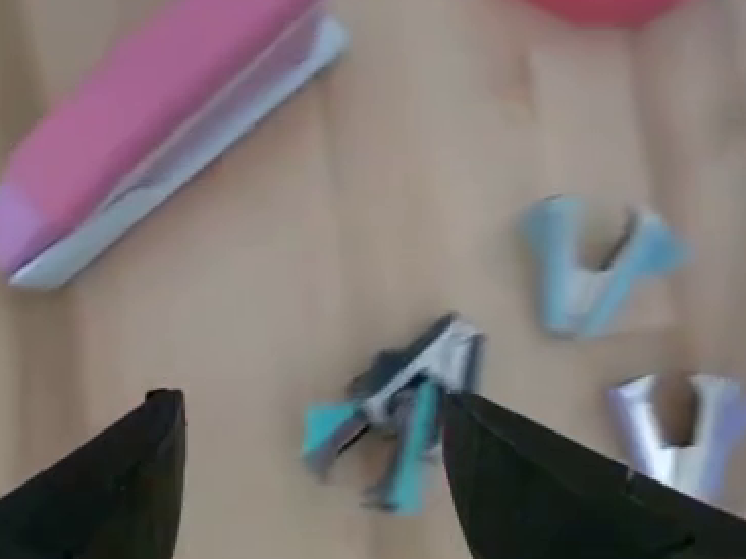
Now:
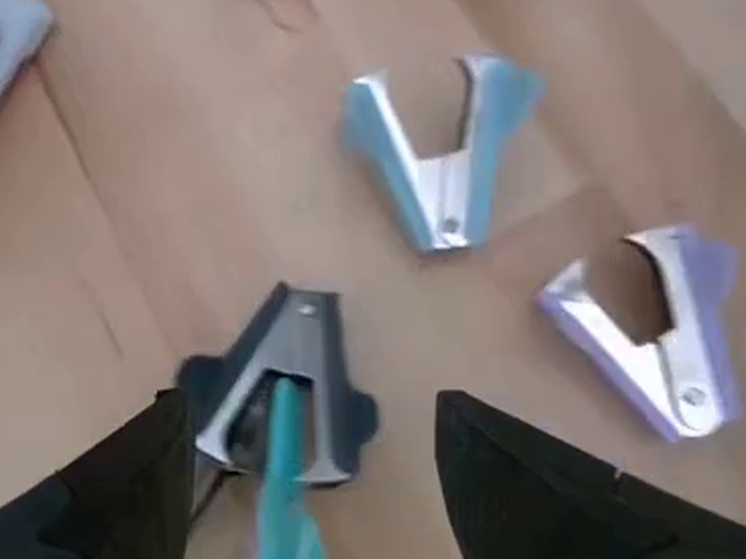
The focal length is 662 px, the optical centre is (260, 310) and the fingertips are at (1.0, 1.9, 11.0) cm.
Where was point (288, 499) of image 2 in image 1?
[416, 461]
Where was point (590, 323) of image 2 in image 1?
[638, 421]
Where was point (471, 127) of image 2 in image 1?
[620, 258]
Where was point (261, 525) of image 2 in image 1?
[399, 472]
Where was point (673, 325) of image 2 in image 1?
[691, 443]
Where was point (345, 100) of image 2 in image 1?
[536, 206]
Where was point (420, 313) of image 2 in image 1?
[529, 370]
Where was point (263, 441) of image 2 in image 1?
[404, 417]
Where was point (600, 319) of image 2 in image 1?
[645, 421]
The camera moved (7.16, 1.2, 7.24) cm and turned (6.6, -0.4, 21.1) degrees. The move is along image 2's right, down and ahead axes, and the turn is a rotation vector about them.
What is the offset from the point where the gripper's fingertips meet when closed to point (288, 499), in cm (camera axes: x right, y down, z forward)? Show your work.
In image 1: (416, 461)
Lens distortion: small
Corrected for the turn = (416, 461) rotated by (-6.6, 0.4, -21.1) degrees = (485, 472)
Parallax in x = 485 - 288 = 197 px
Pixels from centre = 485 - 260 = 225 px
Depth = (focal length * move right - pixels from centre * move ahead) / parallax = (662 * 7.16 - 225 * 7.24) / 197 = (4739.92 - 1629) / 197 = 3110.92 / 197 = 15.8 cm
Right of the camera = (x - centre x) * depth / focal length = (288 - 260) * 15.8 / 662 = 0.7 cm
Down from the camera = (y - centre y) * depth / focal length = (499 - 310) * 15.8 / 662 = 4.5 cm
From the fingertips = (right, down, depth) - fingertips = (0.7, 4.5, 15.8) - (1.0, 1.9, 11.0) = (-0.3, 2.6, 4.8) cm
Would the fingertips close on that exact spot? no
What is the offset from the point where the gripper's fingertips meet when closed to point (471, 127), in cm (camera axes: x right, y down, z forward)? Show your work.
In image 1: (620, 258)
Lens distortion: small
Corrected for the turn = (620, 258) rotated by (-6.6, 0.4, -21.1) degrees = (592, 207)
Parallax in x = 592 - 471 = 121 px
Pixels from centre = 592 - 260 = 332 px
Depth = (focal length * move right - pixels from centre * move ahead) / parallax = (662 * 7.16 - 332 * 7.24) / 121 = (4739.92 - 2403.68) / 121 = 2336.24 / 121 = 19.3 cm
Right of the camera = (x - centre x) * depth / focal length = (471 - 260) * 19.3 / 662 = 6.2 cm
Down from the camera = (y - centre y) * depth / focal length = (127 - 310) * 19.3 / 662 = -5.3 cm
From the fingertips = (right, down, depth) - fingertips = (6.2, -5.3, 19.3) - (1.0, 1.9, 11.0) = (5.2, -7.2, 8.3) cm
Would the fingertips close on that exact spot? no
